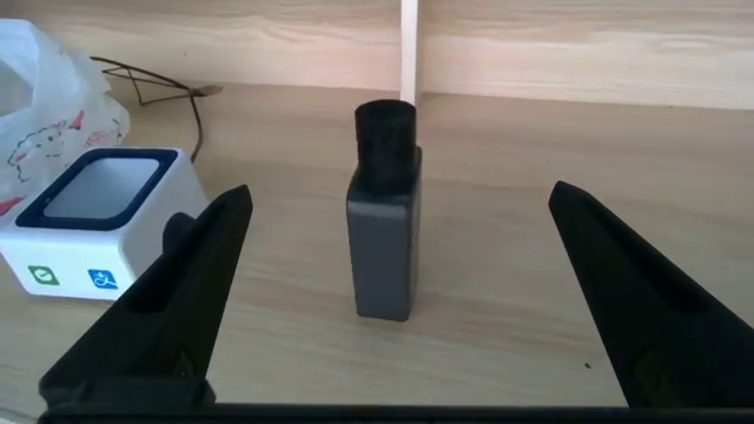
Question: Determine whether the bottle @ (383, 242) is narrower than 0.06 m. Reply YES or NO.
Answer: YES

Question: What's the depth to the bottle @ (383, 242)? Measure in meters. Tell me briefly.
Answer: Roughly 0.212 m from the viewpoint.

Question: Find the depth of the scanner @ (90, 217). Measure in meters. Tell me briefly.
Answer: Roughly 0.265 m.

